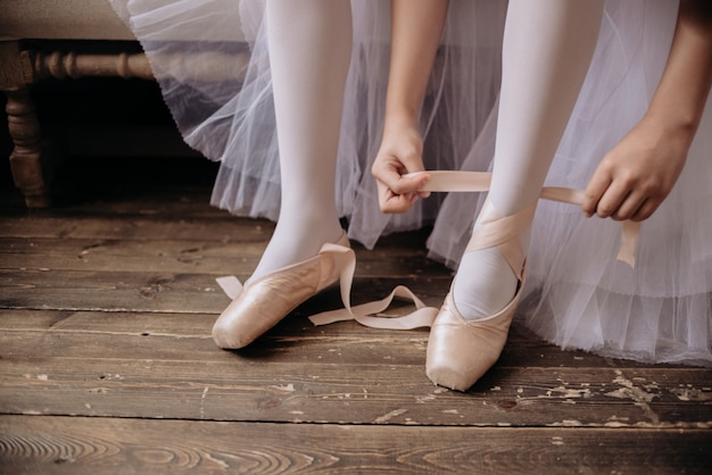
the wooden furniture leg at (26, 148) len (centimeters): 15
the wooden furniture leg at (26, 148) est. width (centimeters): 4
camera proximity the pointe shoe at (487, 333) vs the wooden furniture leg at (26, 148): pointe shoe
est. distance the wooden furniture leg at (26, 148) to the pointe shoe at (487, 333) (centimeters): 68
the pointe shoe at (487, 333) est. width (centimeters): 7
